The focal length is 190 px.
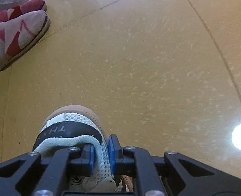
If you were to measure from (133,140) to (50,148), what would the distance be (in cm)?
16.3

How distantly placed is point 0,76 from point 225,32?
537 mm

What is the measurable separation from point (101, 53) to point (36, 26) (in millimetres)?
213

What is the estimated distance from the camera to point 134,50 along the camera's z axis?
12.14 inches

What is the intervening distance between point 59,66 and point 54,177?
0.326m

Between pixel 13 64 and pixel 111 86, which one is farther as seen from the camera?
pixel 13 64

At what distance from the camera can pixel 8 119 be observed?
36.3cm

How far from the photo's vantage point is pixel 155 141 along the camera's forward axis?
243mm

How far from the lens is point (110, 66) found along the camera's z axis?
12.37 inches

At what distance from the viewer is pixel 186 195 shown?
2.27 inches

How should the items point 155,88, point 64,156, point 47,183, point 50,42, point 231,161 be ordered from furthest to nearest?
1. point 50,42
2. point 155,88
3. point 231,161
4. point 64,156
5. point 47,183

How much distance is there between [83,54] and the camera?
34.8cm

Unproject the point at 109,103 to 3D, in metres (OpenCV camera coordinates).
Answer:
(-0.017, 0.008, 0.288)

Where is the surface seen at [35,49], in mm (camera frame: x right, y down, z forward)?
(-207, -122, 420)

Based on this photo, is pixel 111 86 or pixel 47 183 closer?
pixel 47 183

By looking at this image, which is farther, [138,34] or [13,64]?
[13,64]

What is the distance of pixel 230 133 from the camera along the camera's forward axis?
0.209 m

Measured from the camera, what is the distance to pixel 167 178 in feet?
0.279

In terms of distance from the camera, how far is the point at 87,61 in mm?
338

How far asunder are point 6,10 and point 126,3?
365 millimetres

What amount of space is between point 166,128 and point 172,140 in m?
0.018

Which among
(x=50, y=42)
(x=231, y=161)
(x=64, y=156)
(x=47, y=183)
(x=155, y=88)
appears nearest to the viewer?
(x=47, y=183)

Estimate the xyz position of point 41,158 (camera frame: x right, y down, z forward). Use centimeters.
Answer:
(-4.0, 3.1, 8.7)
